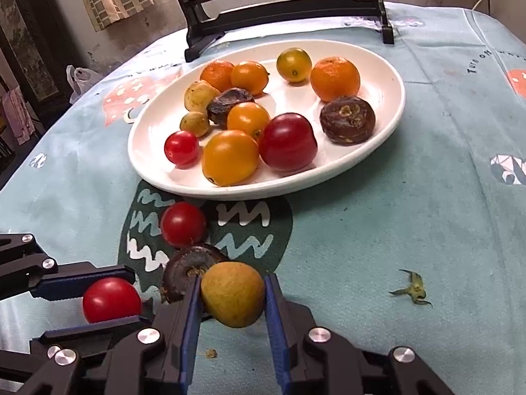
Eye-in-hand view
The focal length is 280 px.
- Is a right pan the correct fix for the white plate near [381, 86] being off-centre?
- Yes
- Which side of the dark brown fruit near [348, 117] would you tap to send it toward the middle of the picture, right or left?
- Right
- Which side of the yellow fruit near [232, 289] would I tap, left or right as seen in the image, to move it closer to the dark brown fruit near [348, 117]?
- Left
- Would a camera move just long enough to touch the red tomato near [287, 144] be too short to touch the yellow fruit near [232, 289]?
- No
